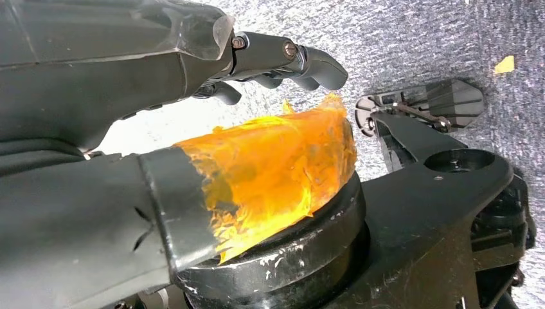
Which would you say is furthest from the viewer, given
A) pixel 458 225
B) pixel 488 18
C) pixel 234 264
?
pixel 488 18

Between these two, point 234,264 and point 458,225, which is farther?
point 458,225

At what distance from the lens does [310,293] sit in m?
0.12

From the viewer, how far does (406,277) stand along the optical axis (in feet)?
0.43

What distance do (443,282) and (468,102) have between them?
45.3 cm

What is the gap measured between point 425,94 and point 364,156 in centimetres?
20.4

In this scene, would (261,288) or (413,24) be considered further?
(413,24)

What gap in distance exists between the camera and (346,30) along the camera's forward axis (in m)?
0.58

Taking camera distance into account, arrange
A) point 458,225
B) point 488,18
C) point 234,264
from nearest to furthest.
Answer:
point 234,264
point 458,225
point 488,18

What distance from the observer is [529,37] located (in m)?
0.43

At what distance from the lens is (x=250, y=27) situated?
71.4 centimetres

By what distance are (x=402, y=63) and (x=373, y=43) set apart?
0.07 metres

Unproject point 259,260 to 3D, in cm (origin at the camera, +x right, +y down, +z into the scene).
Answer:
(-0.5, 4.1, 10.4)

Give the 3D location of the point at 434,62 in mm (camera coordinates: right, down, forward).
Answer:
(300, -166, 509)

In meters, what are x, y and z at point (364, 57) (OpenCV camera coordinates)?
(0.192, -0.200, 0.584)

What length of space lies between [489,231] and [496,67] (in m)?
0.41

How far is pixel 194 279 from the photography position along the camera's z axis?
112 millimetres

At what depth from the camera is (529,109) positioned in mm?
457

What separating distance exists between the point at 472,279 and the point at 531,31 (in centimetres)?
46.1

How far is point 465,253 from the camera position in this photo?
0.516 feet

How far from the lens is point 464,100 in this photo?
1.608ft

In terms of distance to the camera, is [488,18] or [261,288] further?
[488,18]

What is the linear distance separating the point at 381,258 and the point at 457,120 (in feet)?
1.59
